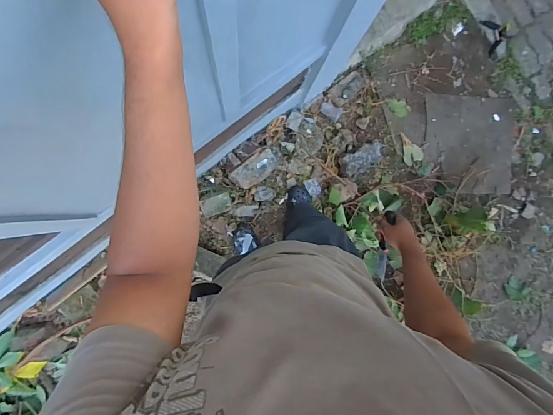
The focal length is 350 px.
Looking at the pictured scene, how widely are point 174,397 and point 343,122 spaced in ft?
4.895

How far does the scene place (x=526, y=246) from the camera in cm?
188.0

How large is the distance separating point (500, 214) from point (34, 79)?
209.2 cm

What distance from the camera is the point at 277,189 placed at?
156.6 cm

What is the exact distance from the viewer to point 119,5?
241 millimetres

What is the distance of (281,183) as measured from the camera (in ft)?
5.145

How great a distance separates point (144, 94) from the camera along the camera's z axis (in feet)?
0.902

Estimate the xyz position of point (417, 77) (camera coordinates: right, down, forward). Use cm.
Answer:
(70.3, -64.8, 169.9)

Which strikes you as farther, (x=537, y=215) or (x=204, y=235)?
(x=537, y=215)

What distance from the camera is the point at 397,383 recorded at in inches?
10.37

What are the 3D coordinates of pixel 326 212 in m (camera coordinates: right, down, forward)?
(0.233, 0.024, 1.604)

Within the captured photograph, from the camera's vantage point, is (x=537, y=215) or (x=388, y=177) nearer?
(x=388, y=177)

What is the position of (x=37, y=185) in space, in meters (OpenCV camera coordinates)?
(-0.355, -0.032, 0.537)

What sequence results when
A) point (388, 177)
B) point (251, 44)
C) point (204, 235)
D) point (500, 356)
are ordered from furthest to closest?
point (388, 177), point (204, 235), point (251, 44), point (500, 356)

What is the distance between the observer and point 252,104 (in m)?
0.999

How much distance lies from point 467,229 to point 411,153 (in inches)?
17.81

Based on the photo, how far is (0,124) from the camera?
1.300 feet

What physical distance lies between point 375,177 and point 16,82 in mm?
1504

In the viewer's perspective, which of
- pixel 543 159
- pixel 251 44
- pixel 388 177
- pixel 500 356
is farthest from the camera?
pixel 543 159

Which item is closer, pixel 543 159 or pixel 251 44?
pixel 251 44

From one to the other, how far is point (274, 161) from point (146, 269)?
3.816ft

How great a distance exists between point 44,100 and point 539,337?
240.9 centimetres

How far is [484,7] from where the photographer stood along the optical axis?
1.618 metres
